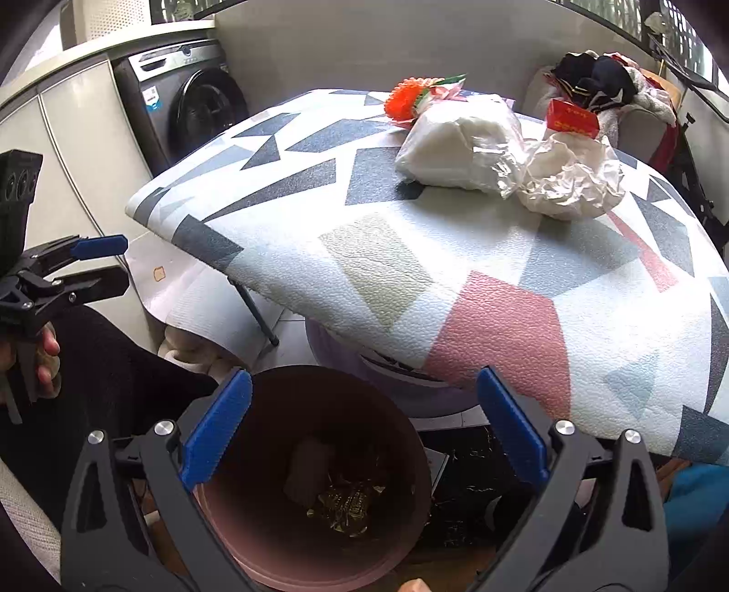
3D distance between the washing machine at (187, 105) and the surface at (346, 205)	35 inches
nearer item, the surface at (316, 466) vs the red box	the red box
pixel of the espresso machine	not in view
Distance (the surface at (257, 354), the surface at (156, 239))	19 inches
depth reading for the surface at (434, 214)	8 inches
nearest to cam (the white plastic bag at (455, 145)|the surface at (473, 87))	the white plastic bag at (455, 145)
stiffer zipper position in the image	no stiffer zipper in this image
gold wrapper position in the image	(348, 506)
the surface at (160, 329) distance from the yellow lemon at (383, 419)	not in this picture
